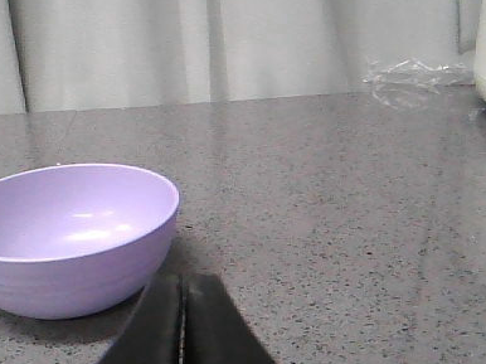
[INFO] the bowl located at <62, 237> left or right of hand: left
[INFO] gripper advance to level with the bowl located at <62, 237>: 10 in
